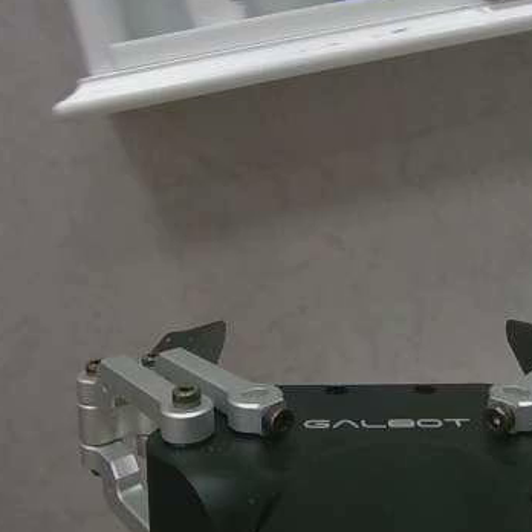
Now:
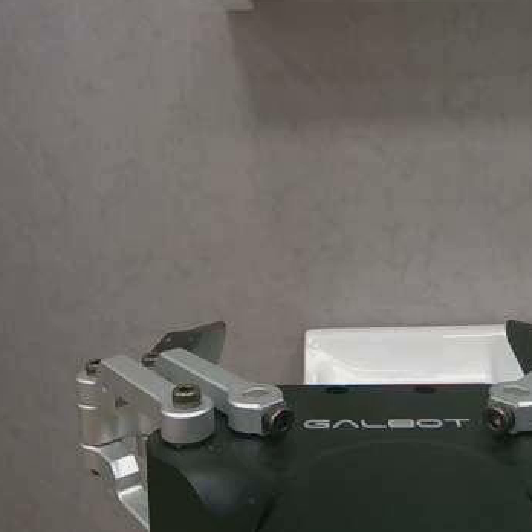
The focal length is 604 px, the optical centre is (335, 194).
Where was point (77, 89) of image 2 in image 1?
out of view
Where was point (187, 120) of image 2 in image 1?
[86, 254]
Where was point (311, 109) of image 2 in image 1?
[240, 210]
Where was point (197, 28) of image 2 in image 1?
[74, 138]
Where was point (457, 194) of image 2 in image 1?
[438, 274]
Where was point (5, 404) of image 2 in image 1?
out of view
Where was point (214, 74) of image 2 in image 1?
[109, 191]
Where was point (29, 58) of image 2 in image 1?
out of view
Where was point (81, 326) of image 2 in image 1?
[8, 526]
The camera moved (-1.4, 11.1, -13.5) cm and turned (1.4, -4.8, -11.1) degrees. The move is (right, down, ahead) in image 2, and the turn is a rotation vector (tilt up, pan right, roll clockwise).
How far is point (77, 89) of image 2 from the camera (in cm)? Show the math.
In image 1: out of view, so can't triangulate
Depth by eye ≈ 67.0 cm
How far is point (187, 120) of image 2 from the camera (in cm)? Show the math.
In image 1: (86, 254)
Lens distortion: small
Without the rotation = (86, 254) rotated by (-1.4, 4.8, 11.1) degrees = (135, 224)
Disparity in y = 224 - 120 = 104 px
Pixels from centre = 224 - 194 = 30 px
Depth = (focal length × move down - pixels from centre × move ahead) / disparity = (604 × 11.1 - 30 × (-13.5)) / 104 = (6704.4 - (-405)) / 104 = 7109.4 / 104 = 68.4 cm
